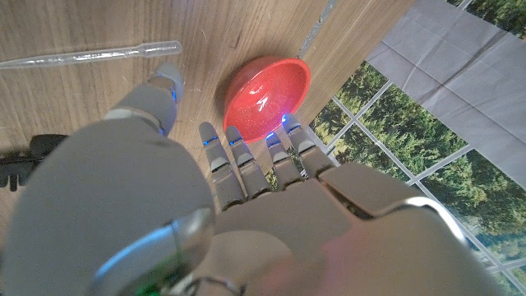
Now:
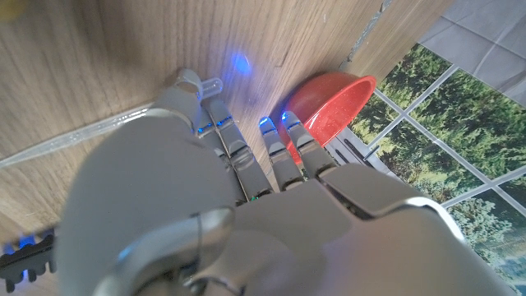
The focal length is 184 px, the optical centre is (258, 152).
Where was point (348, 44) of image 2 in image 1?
[295, 44]
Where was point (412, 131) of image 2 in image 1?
[360, 133]
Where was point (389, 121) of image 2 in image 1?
[343, 124]
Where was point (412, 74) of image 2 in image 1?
[361, 85]
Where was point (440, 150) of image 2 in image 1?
[380, 151]
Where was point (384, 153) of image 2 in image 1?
[339, 153]
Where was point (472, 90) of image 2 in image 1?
[401, 101]
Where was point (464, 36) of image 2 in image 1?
[396, 58]
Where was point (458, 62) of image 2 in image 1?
[392, 78]
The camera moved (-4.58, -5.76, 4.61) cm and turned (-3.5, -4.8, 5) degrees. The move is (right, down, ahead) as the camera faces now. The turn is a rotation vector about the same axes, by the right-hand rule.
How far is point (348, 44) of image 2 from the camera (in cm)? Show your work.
Match in image 1: (295, 44)
Lens distortion: small, but non-square pixels can throw off triangulation
Depth ≈ 23.8 cm
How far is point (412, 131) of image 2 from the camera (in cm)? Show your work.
Match in image 1: (360, 133)
Lens distortion: small
With the camera's turn undone = (360, 133) rotated by (3.5, 4.8, -5) degrees = (380, 110)
Shift in x = 380 - 412 = -32 px
Pixels from centre = 380 - 258 = 122 px
Depth = (focal length · move right - pixels from centre · move ahead) / shift = (184 · (-4.58) - 122 · 4.61) / (-32) = (-842.72 - 562.42) / (-32) = -1405.14 / (-32) = 43.9 cm
